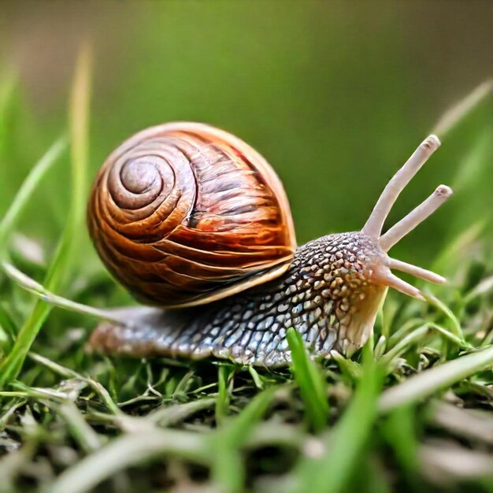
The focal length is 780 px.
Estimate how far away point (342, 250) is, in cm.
12.0
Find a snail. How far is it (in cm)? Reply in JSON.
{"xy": [235, 251], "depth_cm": 12.0}
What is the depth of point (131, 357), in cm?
13.2
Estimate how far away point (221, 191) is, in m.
0.120
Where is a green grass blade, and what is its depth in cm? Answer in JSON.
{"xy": [309, 382], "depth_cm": 9.5}
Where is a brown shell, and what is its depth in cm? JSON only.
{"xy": [190, 215], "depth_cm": 11.9}
